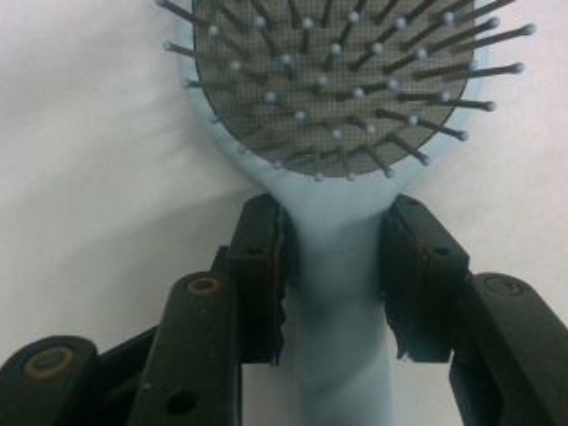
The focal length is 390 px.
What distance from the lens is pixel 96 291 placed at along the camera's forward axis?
0.370 feet

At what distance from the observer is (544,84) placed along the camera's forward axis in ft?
0.335

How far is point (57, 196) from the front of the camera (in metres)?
0.110

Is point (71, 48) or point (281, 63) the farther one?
point (71, 48)

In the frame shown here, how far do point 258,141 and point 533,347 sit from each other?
58mm

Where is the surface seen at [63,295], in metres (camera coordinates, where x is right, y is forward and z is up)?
(-0.064, 0.113, -0.024)

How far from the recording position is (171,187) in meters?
0.108

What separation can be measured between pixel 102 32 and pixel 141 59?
0.040 ft

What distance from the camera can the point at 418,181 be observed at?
0.349 ft

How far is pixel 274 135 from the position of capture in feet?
0.257

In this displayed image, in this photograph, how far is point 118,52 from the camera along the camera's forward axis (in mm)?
104

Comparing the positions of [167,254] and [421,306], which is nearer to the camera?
[421,306]

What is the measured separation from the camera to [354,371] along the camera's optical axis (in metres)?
0.091

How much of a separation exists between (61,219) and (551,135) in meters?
0.139

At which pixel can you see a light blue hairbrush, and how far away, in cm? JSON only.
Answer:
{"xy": [336, 80], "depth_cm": 7.5}

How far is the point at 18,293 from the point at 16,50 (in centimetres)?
6.8

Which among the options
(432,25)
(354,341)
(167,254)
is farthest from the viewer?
(167,254)

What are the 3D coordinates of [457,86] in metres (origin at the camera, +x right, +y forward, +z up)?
(0.035, 0.076, 0.025)
